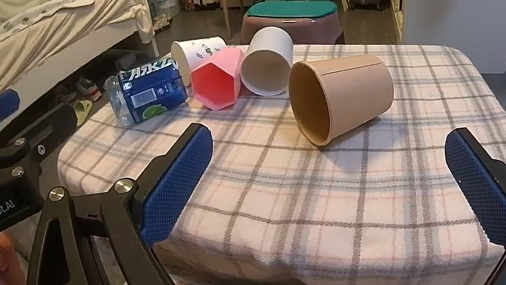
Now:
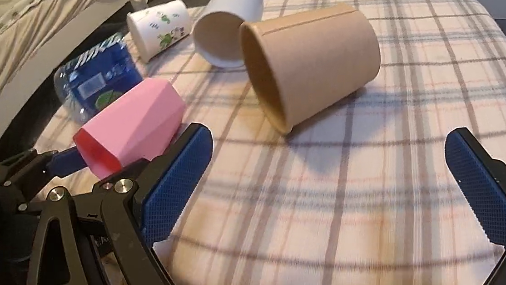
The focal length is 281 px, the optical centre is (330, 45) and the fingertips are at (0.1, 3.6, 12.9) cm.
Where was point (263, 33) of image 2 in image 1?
[319, 70]
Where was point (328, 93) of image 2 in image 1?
[359, 116]
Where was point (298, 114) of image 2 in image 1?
[338, 130]
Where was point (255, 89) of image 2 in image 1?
[294, 112]
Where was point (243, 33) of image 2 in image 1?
[295, 68]
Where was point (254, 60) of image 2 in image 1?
[303, 90]
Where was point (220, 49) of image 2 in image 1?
[259, 81]
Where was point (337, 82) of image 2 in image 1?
[363, 105]
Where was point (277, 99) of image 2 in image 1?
[326, 118]
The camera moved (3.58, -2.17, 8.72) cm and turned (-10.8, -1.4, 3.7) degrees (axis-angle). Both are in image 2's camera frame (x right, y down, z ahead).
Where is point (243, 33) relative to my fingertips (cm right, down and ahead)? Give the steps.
Match in image 1: (295, 68)
Lens distortion: small
With the camera's turn undone = (295, 68) rotated by (10.8, 1.4, -3.7) degrees = (302, 17)
Disparity in x = 302 − 243 = 59 px
Pixels from centre = 302 − 330 = -28 px
Depth = (focal length × move right − pixels from centre × move ahead) ÷ disparity = (281 × 3.58 − (-28) × 8.72) ÷ 59 = (1005.98 − (-244.16)) ÷ 59 = 1250.14 ÷ 59 = 21.2 cm
Right of the camera ≈ -6.8 cm
Down from the camera ≈ -1.0 cm
Offset = (right, down, depth) − fingertips = (-6.8, -1.0, 21.2) − (0.1, 3.6, 12.9) = (-6.9, -4.6, 8.3) cm
If I closed now, would that point be between the fingertips? no
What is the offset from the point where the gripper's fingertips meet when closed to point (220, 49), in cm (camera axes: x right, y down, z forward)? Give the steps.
Match in image 1: (259, 81)
Lens distortion: too large to triangulate
Depth ≈ 29.2 cm
Right of the camera ≈ -12.1 cm
Down from the camera ≈ 0.4 cm
Offset = (right, down, depth) − fingertips = (-12.1, 0.4, 29.2) − (0.1, 3.6, 12.9) = (-12.2, -3.2, 16.3) cm
If I closed now, would that point be between the fingertips? no
